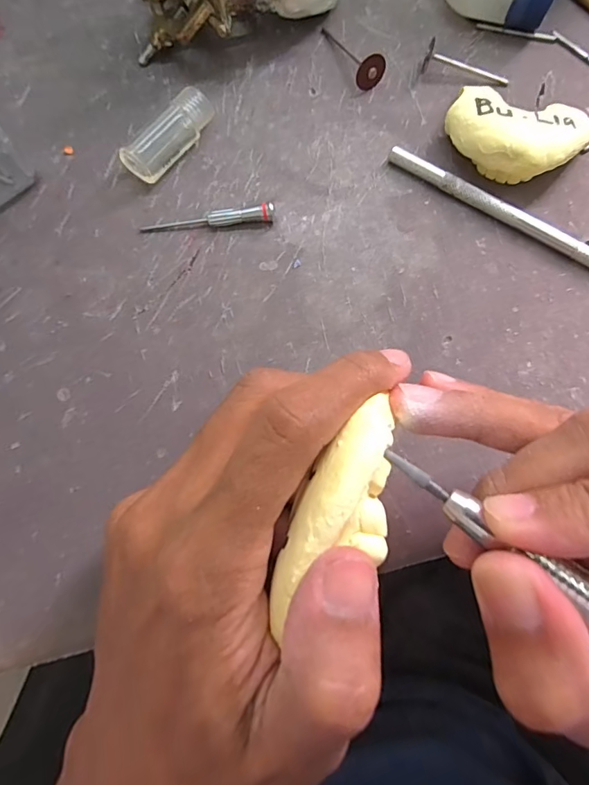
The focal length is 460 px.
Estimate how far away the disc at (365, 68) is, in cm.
24.4
